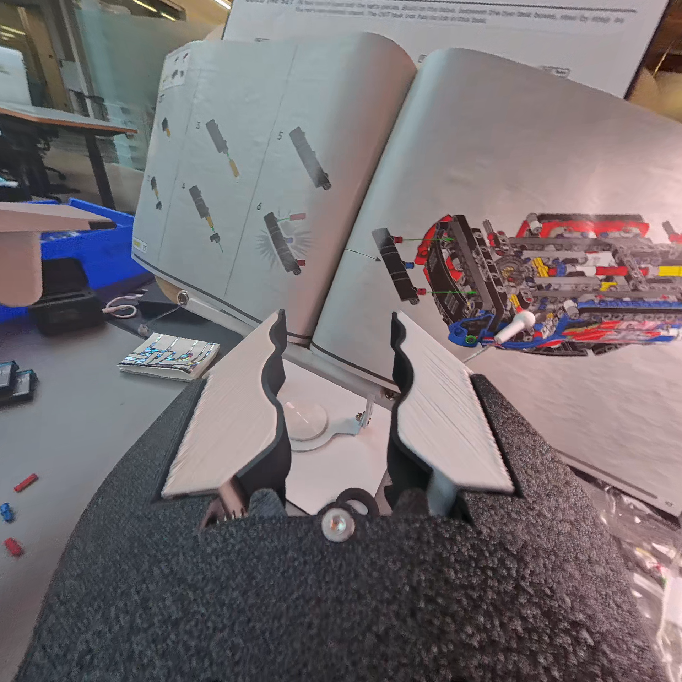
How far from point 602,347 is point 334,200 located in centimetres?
18.3

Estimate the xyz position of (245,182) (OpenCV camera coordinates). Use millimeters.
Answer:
(-70, -117, 212)

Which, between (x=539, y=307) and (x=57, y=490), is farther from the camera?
(x=57, y=490)

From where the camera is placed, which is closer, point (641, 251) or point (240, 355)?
point (240, 355)

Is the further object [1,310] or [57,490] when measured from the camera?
[1,310]

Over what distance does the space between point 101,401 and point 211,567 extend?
1.292 ft

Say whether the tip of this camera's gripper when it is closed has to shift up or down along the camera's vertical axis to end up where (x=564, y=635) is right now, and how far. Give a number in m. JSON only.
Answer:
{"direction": "down", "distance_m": 0.056}

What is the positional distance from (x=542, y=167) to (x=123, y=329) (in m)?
0.545

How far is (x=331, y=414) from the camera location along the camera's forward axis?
36.8 centimetres

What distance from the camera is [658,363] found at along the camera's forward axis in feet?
0.529

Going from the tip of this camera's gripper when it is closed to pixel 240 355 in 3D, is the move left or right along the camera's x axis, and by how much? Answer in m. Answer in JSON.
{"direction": "left", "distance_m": 0.036}

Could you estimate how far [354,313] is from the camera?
18.5 cm

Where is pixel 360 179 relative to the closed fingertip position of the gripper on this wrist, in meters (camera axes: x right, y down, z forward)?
(0.013, -0.090, 0.032)

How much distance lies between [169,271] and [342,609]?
0.277 meters

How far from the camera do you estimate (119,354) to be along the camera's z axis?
40.3 centimetres

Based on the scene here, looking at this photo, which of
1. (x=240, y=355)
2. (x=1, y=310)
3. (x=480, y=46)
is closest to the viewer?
(x=240, y=355)

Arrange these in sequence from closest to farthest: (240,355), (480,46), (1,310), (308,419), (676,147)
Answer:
(240,355) → (676,147) → (480,46) → (308,419) → (1,310)

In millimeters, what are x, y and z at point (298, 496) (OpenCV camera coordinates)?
(-42, 153, 282)

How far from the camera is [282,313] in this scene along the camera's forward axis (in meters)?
0.135

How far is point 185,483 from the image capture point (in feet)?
0.203

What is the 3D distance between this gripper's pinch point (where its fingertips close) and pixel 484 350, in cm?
9.3

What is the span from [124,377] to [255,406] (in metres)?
0.389

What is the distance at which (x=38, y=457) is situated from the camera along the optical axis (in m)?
0.277

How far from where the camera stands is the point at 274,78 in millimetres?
199

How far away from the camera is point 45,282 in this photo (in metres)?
0.415

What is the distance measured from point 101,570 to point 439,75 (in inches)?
9.44

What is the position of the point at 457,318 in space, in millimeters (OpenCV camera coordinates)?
(71, -14, 174)
